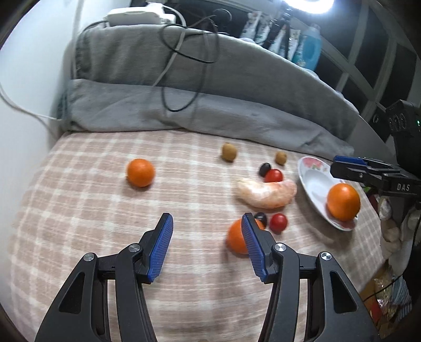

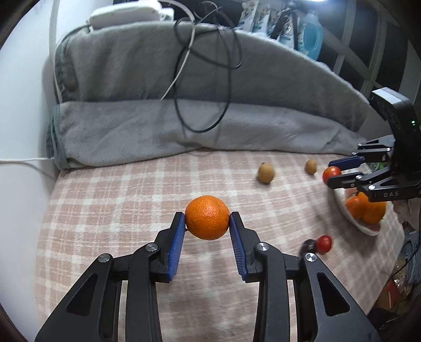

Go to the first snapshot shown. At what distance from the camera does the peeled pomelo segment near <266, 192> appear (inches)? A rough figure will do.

8 inches.

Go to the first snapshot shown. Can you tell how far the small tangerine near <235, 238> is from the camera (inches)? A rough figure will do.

6 inches.

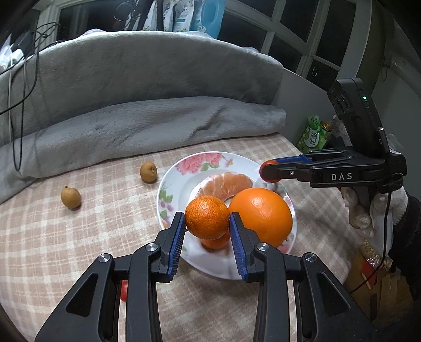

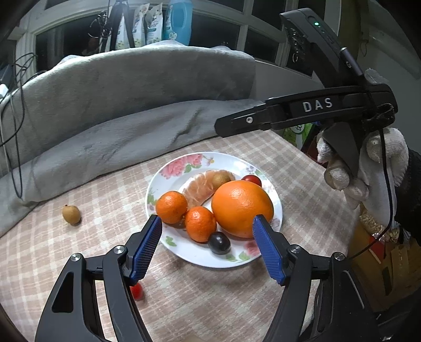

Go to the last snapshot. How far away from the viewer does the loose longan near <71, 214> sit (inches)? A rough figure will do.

6 inches.

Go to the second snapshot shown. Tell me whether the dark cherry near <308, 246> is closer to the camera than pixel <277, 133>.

Yes.

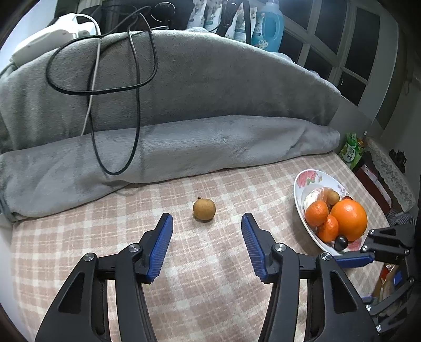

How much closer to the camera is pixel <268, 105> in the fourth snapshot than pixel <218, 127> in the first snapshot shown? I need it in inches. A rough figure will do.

9 inches.

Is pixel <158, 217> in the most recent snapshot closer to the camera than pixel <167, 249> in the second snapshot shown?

No.

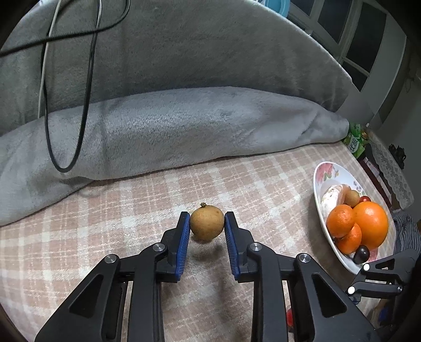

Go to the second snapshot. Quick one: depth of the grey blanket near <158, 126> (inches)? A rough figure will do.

9 inches.

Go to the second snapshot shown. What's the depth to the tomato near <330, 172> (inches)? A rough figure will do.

7 inches.

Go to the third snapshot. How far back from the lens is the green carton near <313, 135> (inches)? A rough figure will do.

24 inches.

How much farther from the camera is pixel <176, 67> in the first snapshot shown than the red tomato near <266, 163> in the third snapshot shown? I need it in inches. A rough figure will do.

3 inches.

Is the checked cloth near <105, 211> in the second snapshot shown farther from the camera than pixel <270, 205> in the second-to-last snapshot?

No.

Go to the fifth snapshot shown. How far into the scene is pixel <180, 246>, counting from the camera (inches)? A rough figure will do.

7 inches.

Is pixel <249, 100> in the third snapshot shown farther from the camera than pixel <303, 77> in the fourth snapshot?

No.

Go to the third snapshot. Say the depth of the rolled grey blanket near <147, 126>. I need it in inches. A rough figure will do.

10 inches.

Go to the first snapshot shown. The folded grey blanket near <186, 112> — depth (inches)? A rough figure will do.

11 inches.

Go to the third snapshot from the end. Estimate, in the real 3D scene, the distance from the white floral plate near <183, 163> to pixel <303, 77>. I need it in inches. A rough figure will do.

28 inches.

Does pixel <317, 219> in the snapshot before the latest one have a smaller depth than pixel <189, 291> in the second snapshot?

No.

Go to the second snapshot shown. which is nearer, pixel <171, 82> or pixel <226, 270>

Pixel <226, 270>.

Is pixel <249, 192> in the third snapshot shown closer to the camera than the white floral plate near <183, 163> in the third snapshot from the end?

Yes.

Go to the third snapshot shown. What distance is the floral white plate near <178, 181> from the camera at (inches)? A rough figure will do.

8 inches.

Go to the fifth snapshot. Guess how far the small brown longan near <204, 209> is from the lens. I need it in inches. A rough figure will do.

7 inches.

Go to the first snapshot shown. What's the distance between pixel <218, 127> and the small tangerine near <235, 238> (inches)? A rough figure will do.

9 inches.

